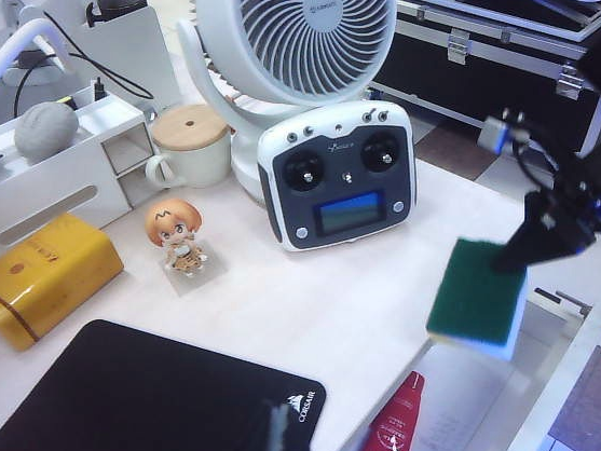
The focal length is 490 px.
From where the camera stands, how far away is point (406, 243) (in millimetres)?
580

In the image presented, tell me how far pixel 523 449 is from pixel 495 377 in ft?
0.60

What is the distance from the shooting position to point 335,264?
1.860 ft

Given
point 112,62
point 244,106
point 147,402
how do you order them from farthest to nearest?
1. point 244,106
2. point 112,62
3. point 147,402

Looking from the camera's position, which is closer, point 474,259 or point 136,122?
point 474,259

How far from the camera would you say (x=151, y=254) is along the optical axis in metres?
0.62

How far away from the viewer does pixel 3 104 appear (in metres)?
0.67

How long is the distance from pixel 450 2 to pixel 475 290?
159.7 centimetres

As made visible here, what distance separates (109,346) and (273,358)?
6.77 inches

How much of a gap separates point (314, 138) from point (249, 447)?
0.30 m

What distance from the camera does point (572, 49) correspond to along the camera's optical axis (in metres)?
1.44

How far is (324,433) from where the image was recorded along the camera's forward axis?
1.418 ft

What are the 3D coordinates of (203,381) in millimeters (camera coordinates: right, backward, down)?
(-92, -477, 149)

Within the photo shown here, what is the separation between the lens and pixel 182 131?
0.66 m

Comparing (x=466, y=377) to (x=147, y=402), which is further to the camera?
(x=466, y=377)

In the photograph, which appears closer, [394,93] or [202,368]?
[202,368]

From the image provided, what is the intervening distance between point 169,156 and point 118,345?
10.02 inches

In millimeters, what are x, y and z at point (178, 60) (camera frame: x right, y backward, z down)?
(-246, -1003, -333)

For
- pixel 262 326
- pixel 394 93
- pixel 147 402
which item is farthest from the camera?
pixel 394 93

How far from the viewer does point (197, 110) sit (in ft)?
2.27

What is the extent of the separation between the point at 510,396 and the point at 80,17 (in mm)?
799

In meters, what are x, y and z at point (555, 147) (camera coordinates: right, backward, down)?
(0.205, -0.385, -0.063)

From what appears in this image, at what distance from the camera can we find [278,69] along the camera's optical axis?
49.4 centimetres
